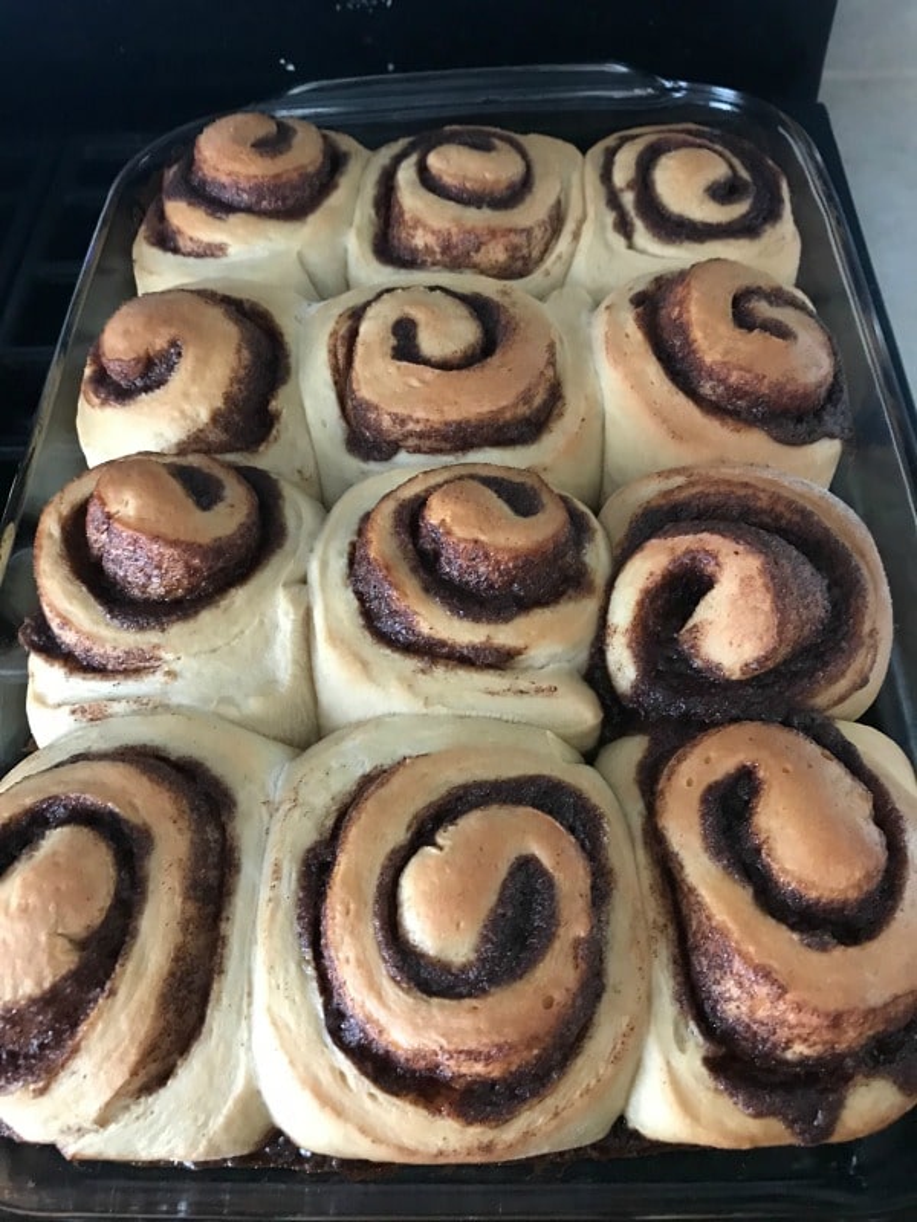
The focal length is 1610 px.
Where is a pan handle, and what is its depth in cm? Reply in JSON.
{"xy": [473, 90], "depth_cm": 50.9}
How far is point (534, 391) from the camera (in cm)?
40.2
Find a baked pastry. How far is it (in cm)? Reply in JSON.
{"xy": [447, 946], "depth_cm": 32.6}
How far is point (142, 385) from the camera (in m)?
0.409
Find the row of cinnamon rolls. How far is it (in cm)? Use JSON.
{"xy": [450, 602], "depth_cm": 36.5}
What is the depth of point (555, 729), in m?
0.369
